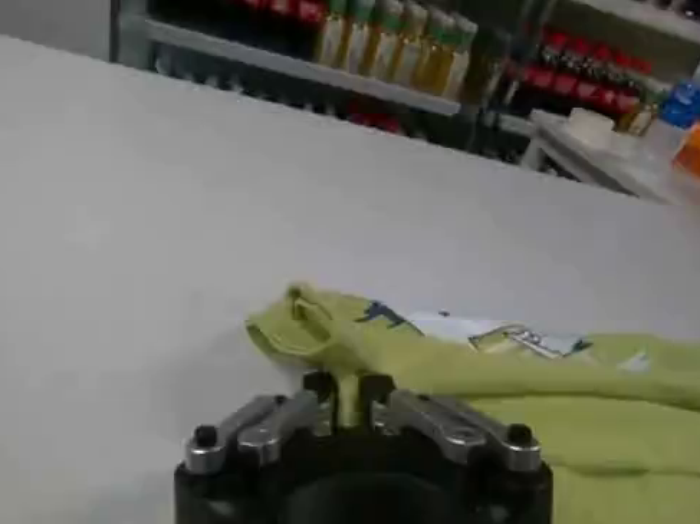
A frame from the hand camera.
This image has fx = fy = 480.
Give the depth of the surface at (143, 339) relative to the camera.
~22.4 cm

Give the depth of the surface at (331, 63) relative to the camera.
~128.4 cm

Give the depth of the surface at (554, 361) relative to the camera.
~30.4 cm

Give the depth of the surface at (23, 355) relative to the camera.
~19.5 cm

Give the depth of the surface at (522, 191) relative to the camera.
~61.1 cm

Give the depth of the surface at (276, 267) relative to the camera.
~30.9 cm

